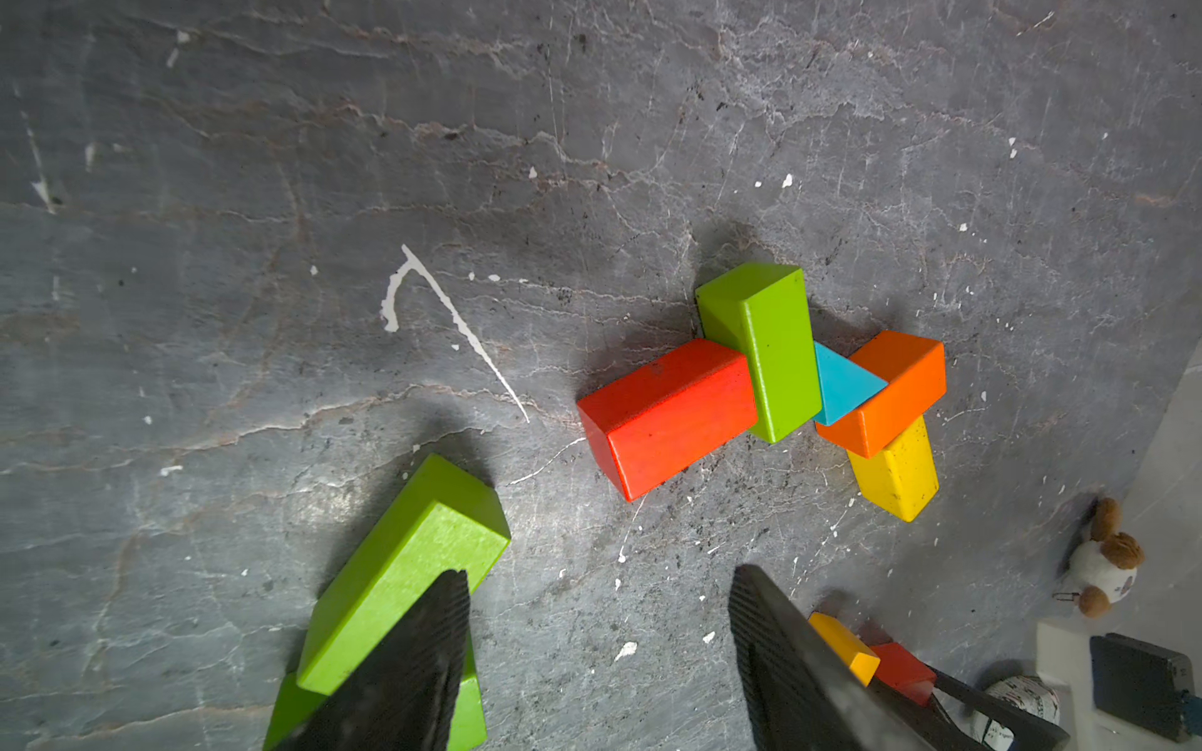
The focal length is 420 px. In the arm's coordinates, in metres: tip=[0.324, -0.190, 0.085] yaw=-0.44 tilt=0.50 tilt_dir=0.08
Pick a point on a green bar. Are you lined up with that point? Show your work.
Green bar: at (753, 306)
Spot straight below the gripper: (519, 465)
Error right in the image ≈ 0.078 m
Error up in the image ≈ 0.055 m
Image right, in the arm's axes = (cos(yaw), sin(yaw)) = (cos(-0.44), sin(-0.44)) = (0.905, -0.426)
Image up, in the arm's axes = (-sin(yaw), cos(yaw)) = (0.426, 0.905)
Move = error right × image right + error up × image up = 0.078 × (0.905, -0.426) + 0.055 × (0.426, 0.905) = (0.094, 0.017) m
Target = tip + move = (0.324, -0.190) + (0.094, 0.017) = (0.418, -0.173) m
Distance to move = √(0.094² + 0.017²) = 0.096 m
Lined up (within 0.02 m)? 0.096 ≥ 0.02, so no
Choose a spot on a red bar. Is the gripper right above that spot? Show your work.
Red bar: at (678, 408)
Spot straight below the gripper: (519, 465)
Error right in the image ≈ 0.048 m
Error up in the image ≈ 0.024 m
Image right, in the arm's axes = (cos(yaw), sin(yaw)) = (cos(-0.44), sin(-0.44)) = (0.905, -0.426)
Image up, in the arm's axes = (-sin(yaw), cos(yaw)) = (0.426, 0.905)
Move = error right × image right + error up × image up = 0.048 × (0.905, -0.426) + 0.024 × (0.426, 0.905) = (0.054, 0.001) m
Target = tip + move = (0.324, -0.190) + (0.054, 0.001) = (0.378, -0.189) m
Distance to move = √(0.054² + 0.001²) = 0.054 m
Lined up (within 0.02 m)? 0.054 ≥ 0.02, so no
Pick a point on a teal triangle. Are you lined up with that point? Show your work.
Teal triangle: at (849, 384)
Spot straight below the gripper: (519, 465)
Error right in the image ≈ 0.136 m
Error up in the image ≈ 0.022 m
Image right, in the arm's axes = (cos(yaw), sin(yaw)) = (cos(-0.44), sin(-0.44)) = (0.905, -0.426)
Image up, in the arm's axes = (-sin(yaw), cos(yaw)) = (0.426, 0.905)
Move = error right × image right + error up × image up = 0.136 × (0.905, -0.426) + 0.022 × (0.426, 0.905) = (0.132, -0.038) m
Target = tip + move = (0.324, -0.190) + (0.132, -0.038) = (0.456, -0.228) m
Distance to move = √(0.132² + (-0.038)²) = 0.137 m
Lined up (within 0.02 m)? 0.137 ≥ 0.02, so no
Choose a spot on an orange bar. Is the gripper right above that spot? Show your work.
Orange bar: at (903, 358)
Spot straight below the gripper: (519, 465)
Error right in the image ≈ 0.181 m
Error up in the image ≈ 0.027 m
Image right, in the arm's axes = (cos(yaw), sin(yaw)) = (cos(-0.44), sin(-0.44)) = (0.905, -0.426)
Image up, in the arm's axes = (-sin(yaw), cos(yaw)) = (0.426, 0.905)
Move = error right × image right + error up × image up = 0.181 × (0.905, -0.426) + 0.027 × (0.426, 0.905) = (0.175, -0.053) m
Target = tip + move = (0.324, -0.190) + (0.175, -0.053) = (0.499, -0.243) m
Distance to move = √(0.175² + (-0.053)²) = 0.183 m
Lined up (within 0.02 m)? 0.183 ≥ 0.02, so no
